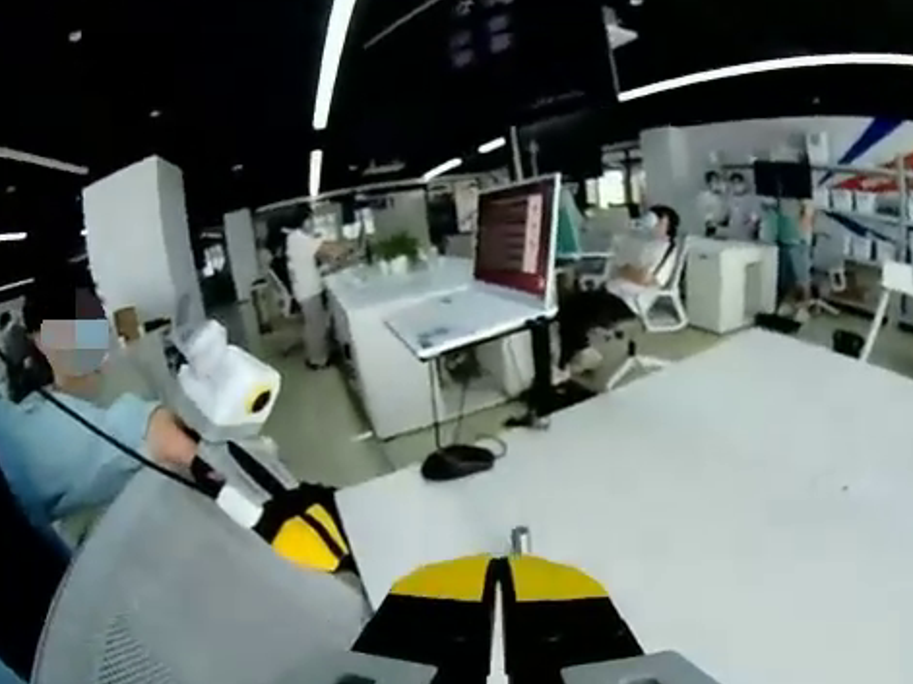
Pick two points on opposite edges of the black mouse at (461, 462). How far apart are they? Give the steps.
True size ≈ 10.4 cm
Edge pixels: (423, 462), (493, 462)
Size in the image = 493 - 423 = 70 px
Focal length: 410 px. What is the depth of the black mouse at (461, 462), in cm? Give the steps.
Depth = focal length * true size / size in the image = 410 * 10.4 / 70 = 60.9 cm
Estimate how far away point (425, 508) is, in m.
0.54
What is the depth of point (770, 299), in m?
3.35
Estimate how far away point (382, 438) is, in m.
2.33
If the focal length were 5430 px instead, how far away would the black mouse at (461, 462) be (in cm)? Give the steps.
Depth = focal length * true size / size in the image = 5430 * 10.4 / 70 = 806.7 cm
